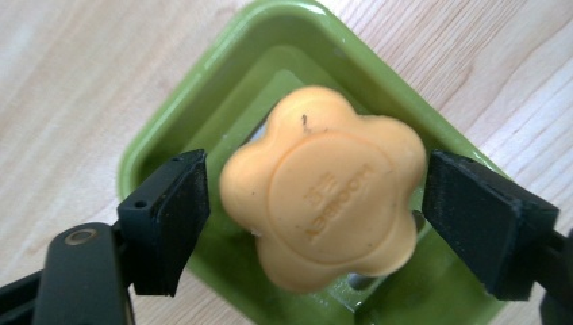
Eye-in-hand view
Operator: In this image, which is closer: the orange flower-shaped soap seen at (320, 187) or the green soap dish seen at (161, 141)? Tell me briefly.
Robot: Looks like the orange flower-shaped soap.
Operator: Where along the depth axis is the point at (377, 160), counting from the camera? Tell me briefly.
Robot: It's about 7.0 cm away.
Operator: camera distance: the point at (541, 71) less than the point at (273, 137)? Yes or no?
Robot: no
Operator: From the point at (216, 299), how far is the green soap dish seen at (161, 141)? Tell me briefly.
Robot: About 8.1 cm.
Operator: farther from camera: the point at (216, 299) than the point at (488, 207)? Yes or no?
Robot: yes
